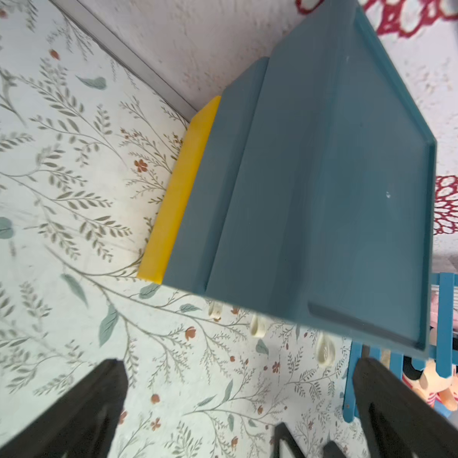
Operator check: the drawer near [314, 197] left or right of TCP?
right

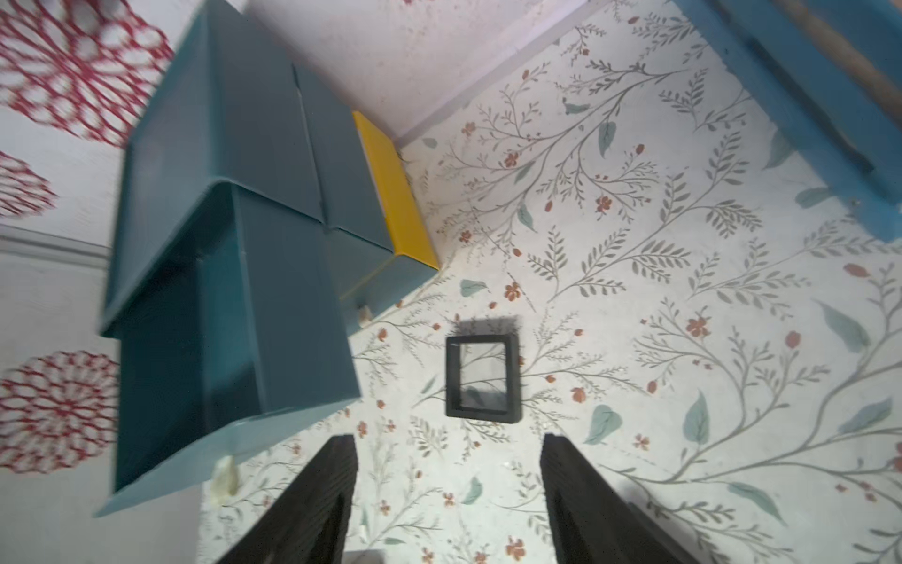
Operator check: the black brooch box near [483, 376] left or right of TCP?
right

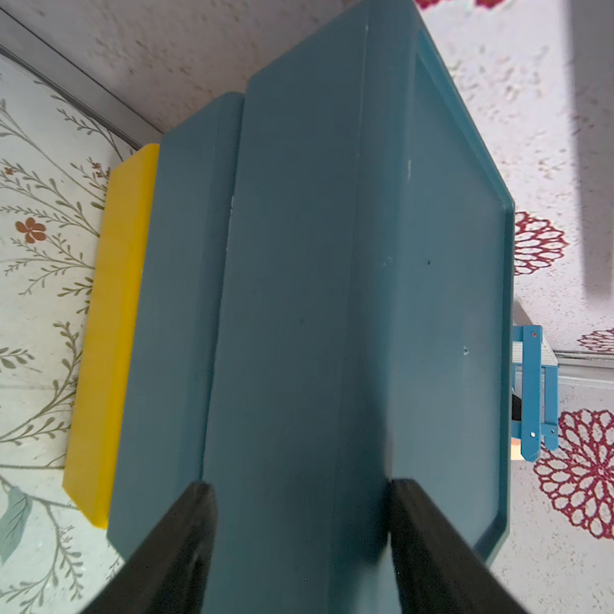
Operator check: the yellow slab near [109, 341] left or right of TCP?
left

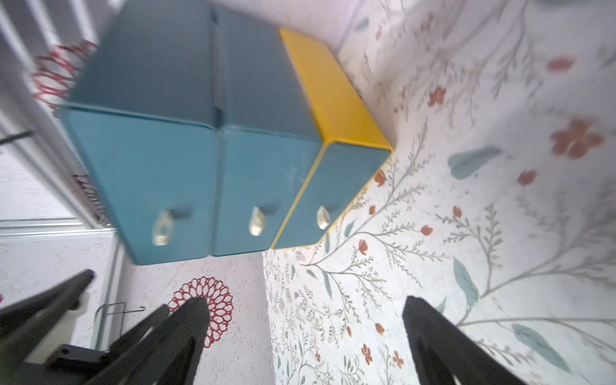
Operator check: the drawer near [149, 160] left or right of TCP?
left

